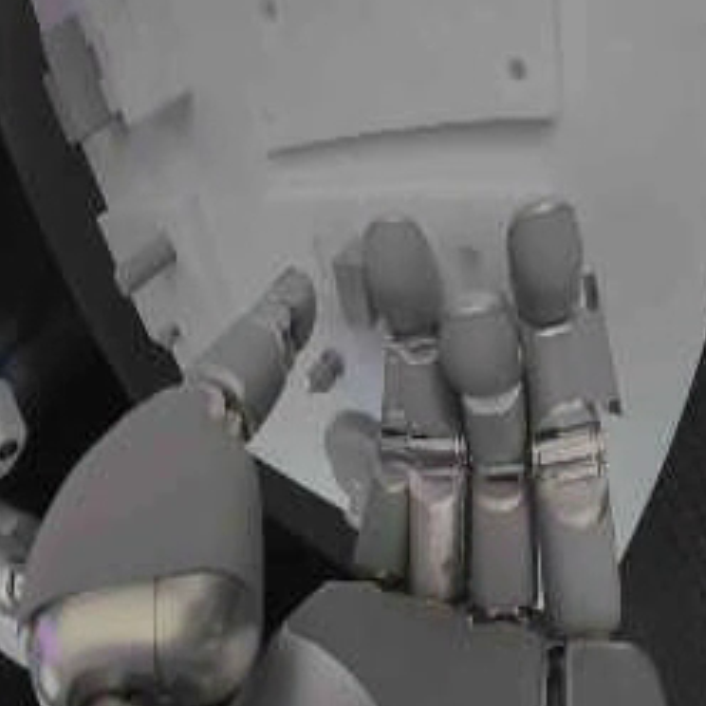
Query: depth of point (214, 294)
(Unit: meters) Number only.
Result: 0.216
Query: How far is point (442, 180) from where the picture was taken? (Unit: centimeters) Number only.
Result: 11.4
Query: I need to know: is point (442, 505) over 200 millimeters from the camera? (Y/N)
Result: N
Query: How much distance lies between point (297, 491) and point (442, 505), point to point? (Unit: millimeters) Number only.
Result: 279
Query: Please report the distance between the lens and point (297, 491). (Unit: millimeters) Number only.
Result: 351
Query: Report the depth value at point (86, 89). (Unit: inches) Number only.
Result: 6.5
